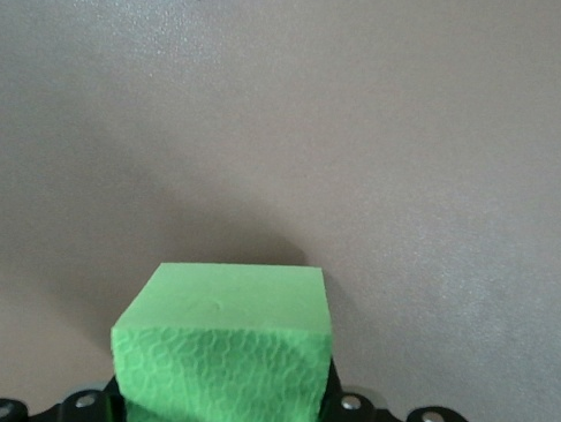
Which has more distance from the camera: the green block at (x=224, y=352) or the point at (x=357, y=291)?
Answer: point at (x=357, y=291)
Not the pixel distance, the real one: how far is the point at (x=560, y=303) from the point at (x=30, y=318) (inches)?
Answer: 8
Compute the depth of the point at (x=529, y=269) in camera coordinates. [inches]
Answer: 7
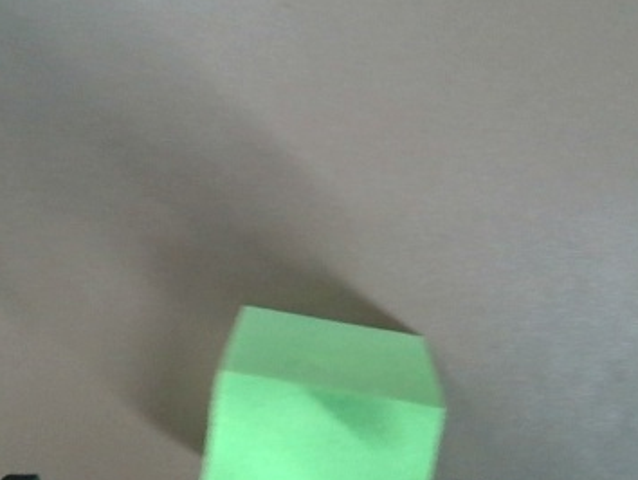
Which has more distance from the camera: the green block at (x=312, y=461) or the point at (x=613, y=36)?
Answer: point at (x=613, y=36)
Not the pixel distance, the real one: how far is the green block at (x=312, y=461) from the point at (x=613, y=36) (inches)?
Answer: 6
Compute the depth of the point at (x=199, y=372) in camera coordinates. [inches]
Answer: 9
